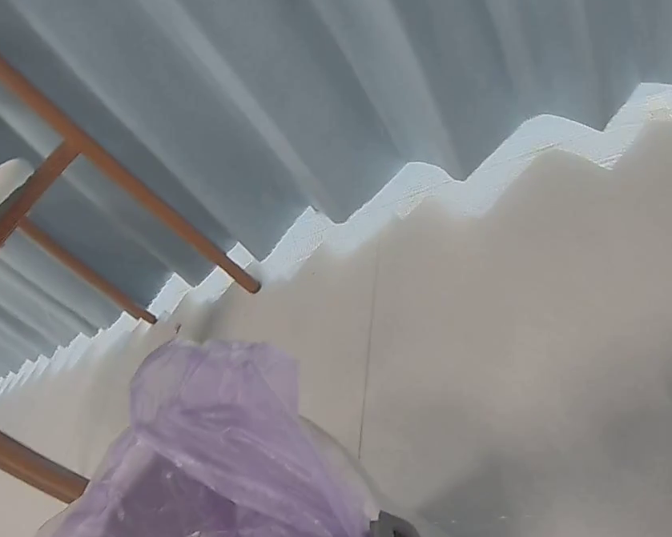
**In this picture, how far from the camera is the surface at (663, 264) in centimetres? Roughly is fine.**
36

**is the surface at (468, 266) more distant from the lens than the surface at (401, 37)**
Yep.

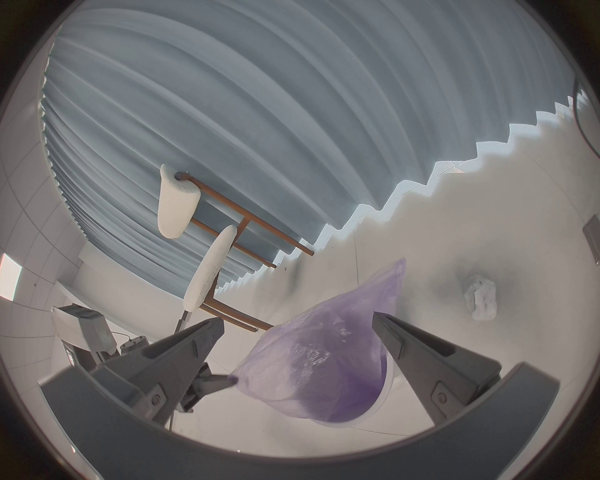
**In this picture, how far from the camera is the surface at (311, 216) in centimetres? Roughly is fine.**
82

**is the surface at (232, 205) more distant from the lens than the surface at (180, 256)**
Nope.

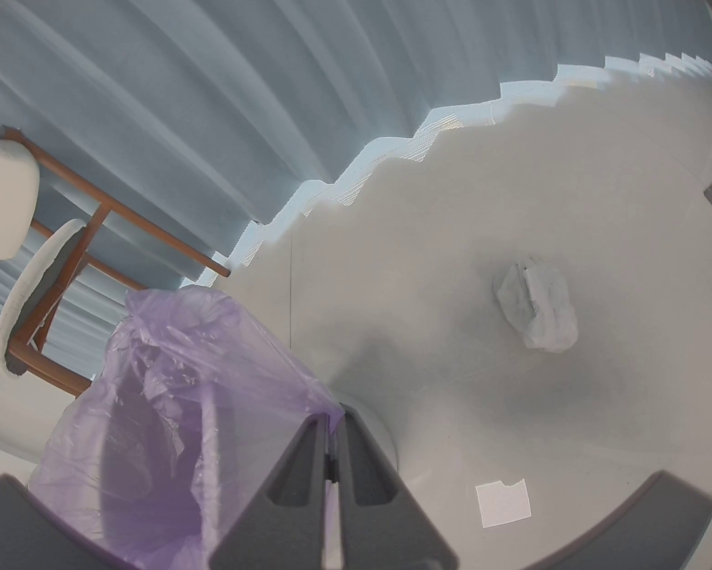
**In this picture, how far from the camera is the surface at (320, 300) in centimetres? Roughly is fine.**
42

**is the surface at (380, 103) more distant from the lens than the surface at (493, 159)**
Yep.

